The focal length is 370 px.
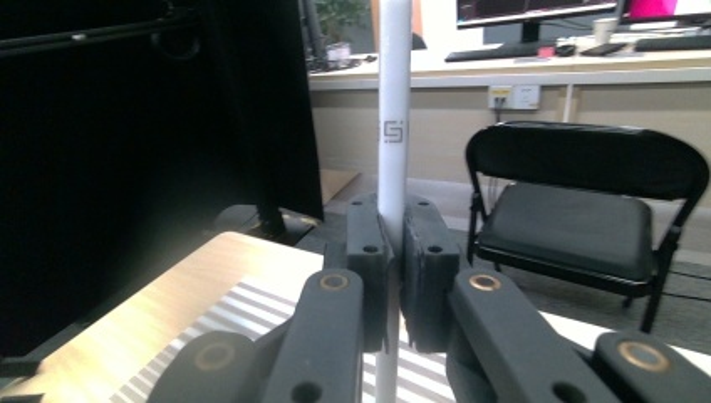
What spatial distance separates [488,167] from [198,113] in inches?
51.82

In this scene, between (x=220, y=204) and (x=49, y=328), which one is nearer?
(x=49, y=328)

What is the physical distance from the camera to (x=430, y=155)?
1650 millimetres

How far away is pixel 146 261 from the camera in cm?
153.7

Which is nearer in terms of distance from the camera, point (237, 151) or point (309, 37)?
point (237, 151)

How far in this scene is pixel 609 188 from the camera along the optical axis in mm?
762

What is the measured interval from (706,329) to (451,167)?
98.8cm

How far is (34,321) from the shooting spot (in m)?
1.204

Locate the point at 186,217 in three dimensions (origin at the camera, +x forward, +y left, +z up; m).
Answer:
(1.681, 0.775, -0.080)

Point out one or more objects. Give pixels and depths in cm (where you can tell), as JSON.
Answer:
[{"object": "black folding chair", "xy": [579, 193]}, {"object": "white chopstick", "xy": [394, 101], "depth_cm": 8.6}]

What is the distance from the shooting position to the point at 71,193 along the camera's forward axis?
4.049 ft

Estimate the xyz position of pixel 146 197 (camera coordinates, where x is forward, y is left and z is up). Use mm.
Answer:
(1486, 852, 12)

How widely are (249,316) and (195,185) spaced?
1323 millimetres

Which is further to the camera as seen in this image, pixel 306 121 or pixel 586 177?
pixel 306 121

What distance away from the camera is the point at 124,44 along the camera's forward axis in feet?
4.309

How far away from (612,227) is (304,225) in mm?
1392

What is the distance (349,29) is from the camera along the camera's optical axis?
204.87 inches

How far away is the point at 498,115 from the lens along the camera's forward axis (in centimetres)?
139.5
